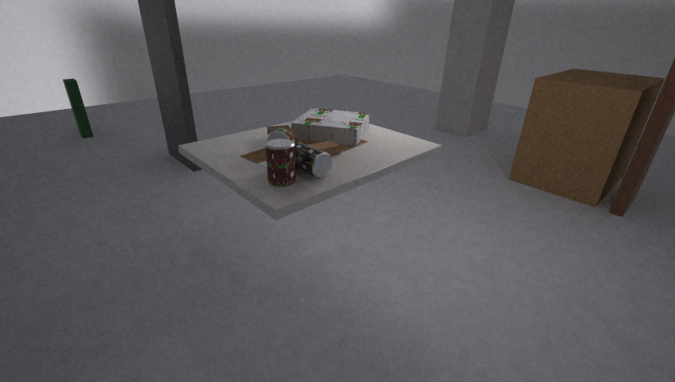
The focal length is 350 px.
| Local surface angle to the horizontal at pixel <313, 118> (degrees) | 0 degrees |
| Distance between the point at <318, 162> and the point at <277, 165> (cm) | 11.5 centimetres |
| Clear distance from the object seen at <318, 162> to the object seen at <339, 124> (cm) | 20.5 centimetres |
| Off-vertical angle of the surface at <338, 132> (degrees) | 0 degrees |
